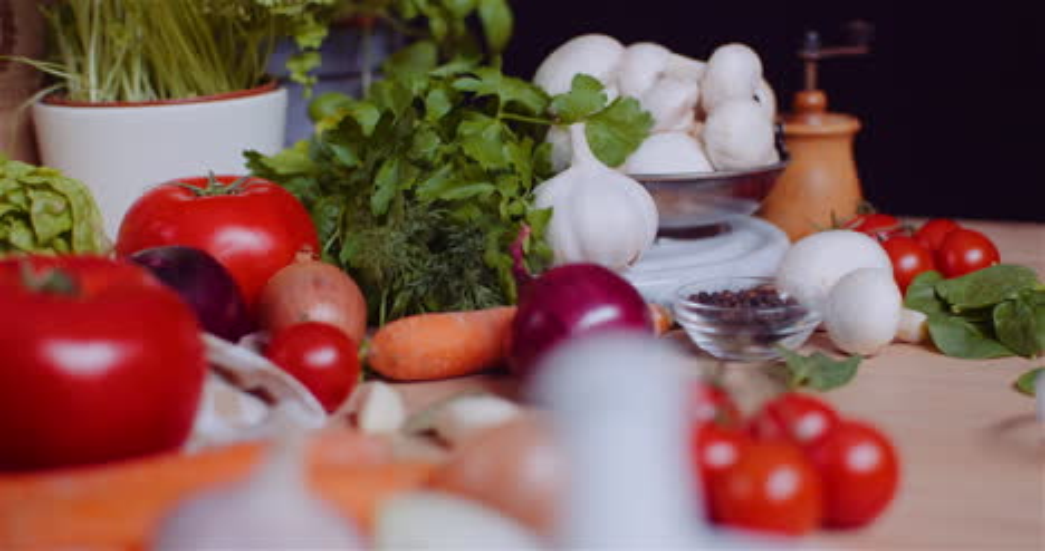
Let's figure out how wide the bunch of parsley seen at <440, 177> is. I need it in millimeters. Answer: 188 millimeters.
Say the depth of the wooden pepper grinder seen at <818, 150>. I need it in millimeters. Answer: 1132 millimeters.
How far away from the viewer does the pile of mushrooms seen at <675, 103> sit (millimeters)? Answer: 1005 millimeters.
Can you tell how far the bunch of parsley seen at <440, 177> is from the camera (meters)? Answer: 0.957 meters.
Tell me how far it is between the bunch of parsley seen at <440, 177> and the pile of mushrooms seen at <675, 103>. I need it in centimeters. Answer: 14.9 centimeters.
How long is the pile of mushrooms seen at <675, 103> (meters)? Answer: 0.142 meters.
